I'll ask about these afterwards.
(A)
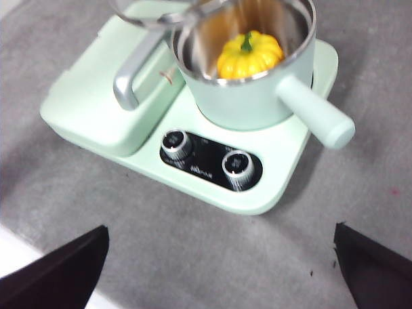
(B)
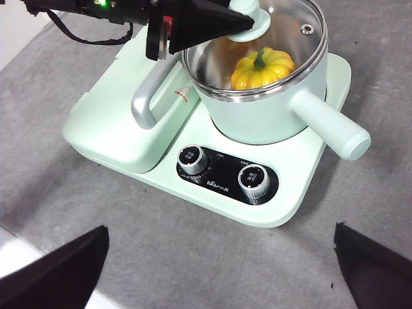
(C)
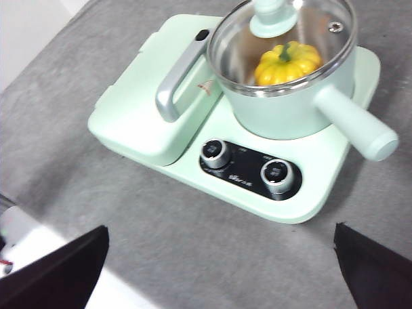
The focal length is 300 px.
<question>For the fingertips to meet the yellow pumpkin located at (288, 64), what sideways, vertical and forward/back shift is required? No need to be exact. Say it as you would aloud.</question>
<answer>Right by three inches, then up by two inches, then forward by ten inches</answer>
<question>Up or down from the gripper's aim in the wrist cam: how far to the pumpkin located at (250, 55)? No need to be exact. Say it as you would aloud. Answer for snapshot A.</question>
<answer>Up by two inches</answer>
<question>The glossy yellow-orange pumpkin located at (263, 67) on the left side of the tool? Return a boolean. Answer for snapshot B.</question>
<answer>False</answer>
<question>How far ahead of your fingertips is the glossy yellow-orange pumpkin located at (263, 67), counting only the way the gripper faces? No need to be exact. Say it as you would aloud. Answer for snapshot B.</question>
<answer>Eleven inches</answer>
